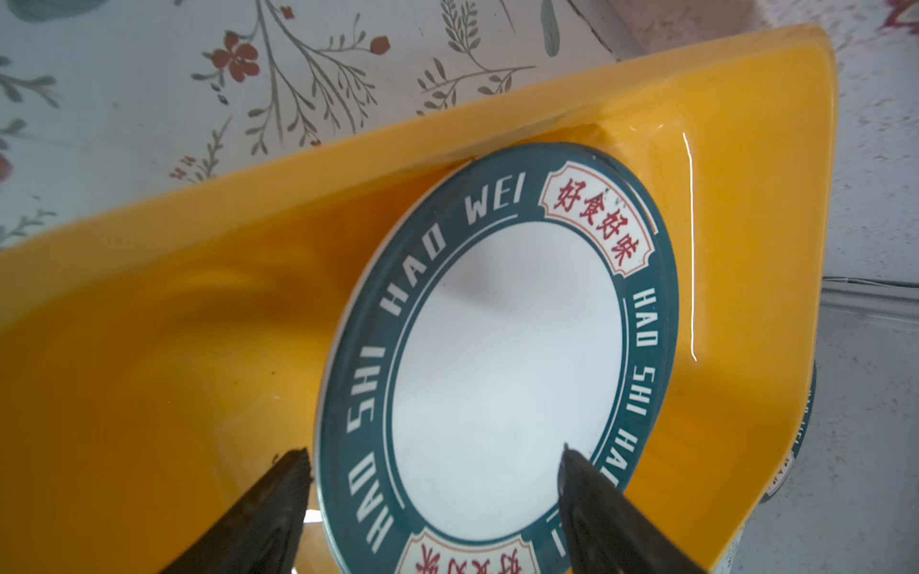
Q: In the picture, does the plate at (505, 339) sit to the left or to the right of the jaws of the gripper?
A: right
Q: With the shallow rectangular yellow-orange plastic bin at (170, 307) as reference, answer right or left: where is the plate at (505, 339) in the image?
A: right
Q: Based on this camera view, which vertical direction (up or down) moves the gripper away from the shallow rectangular yellow-orange plastic bin at (170, 307)?
A: down
